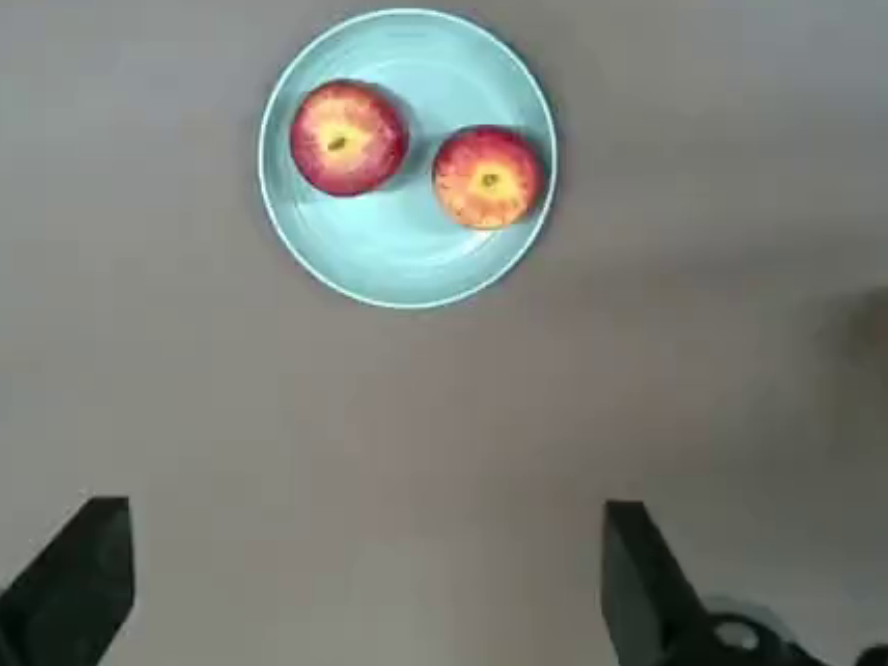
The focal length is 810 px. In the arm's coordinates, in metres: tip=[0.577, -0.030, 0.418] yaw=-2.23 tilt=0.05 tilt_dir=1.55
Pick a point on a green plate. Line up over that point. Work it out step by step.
Green plate: pixel (384, 245)
Spot straight below the gripper: (434, 234)
Error right in the picture ≈ -0.035 m
Error up in the picture ≈ -0.009 m
Picture right, in the arm's axes = (cos(yaw), sin(yaw)) = (cos(-2.23), sin(-2.23)) = (-0.612, -0.790)
Picture up, in the arm's axes = (-sin(yaw), cos(yaw)) = (0.790, -0.612)
Move = error right × picture right + error up × picture up = -0.035 × (-0.612, -0.790) + (-0.009) × (0.790, -0.612) = (0.014, 0.033) m
New position = tip + move = (0.577, -0.030) + (0.014, 0.033) = (0.591, 0.003) m
Length of the move = √(0.014² + 0.033²) = 0.036 m
Lined up already (within 0.02 m)? 0.036 ≥ 0.02, so no
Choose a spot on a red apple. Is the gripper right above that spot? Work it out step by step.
Red apple: pixel (349, 135)
Spot straight below the gripper: (434, 234)
Error right in the picture ≈ -0.050 m
Error up in the picture ≈ 0.068 m
Picture right, in the arm's axes = (cos(yaw), sin(yaw)) = (cos(-2.23), sin(-2.23)) = (-0.612, -0.790)
Picture up, in the arm's axes = (-sin(yaw), cos(yaw)) = (0.790, -0.612)
Move = error right × picture right + error up × picture up = -0.050 × (-0.612, -0.790) + 0.068 × (0.790, -0.612) = (0.084, -0.002) m
New position = tip + move = (0.577, -0.030) + (0.084, -0.002) = (0.661, -0.032) m
Length of the move = √(0.084² + (-0.002)²) = 0.084 m
Lined up (within 0.02 m)? 0.084 ≥ 0.02, so no
